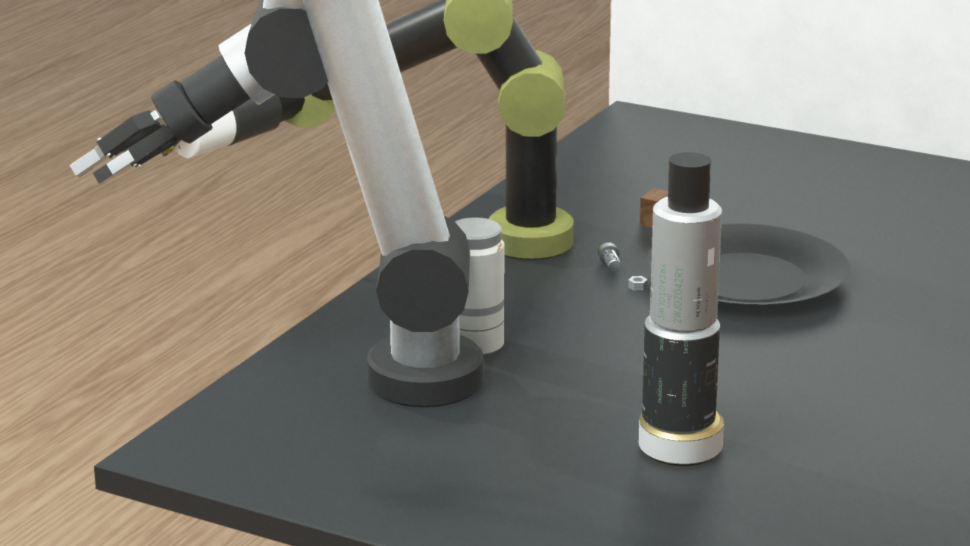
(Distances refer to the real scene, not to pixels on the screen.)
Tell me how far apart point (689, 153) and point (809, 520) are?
1.212 feet

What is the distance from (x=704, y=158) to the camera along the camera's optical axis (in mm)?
2085

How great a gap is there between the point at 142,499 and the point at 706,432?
565mm

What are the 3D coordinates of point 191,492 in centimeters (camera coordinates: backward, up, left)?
(-213.5, -21.5, 28.8)

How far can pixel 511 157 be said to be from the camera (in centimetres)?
262.9

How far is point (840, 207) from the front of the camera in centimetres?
280.3

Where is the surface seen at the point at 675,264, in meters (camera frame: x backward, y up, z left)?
(-2.094, 0.008, -0.183)

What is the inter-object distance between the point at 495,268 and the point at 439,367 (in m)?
0.14

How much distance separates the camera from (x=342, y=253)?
4.48 metres

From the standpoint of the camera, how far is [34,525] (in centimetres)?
348.6

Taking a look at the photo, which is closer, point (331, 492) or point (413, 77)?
point (331, 492)

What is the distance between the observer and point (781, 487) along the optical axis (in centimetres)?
214.0

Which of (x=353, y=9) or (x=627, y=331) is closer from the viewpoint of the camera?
(x=353, y=9)

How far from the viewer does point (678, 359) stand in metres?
2.13

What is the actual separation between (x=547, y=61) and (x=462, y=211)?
270 millimetres

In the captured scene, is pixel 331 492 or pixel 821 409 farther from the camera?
pixel 821 409

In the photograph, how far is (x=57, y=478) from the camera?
3623 mm
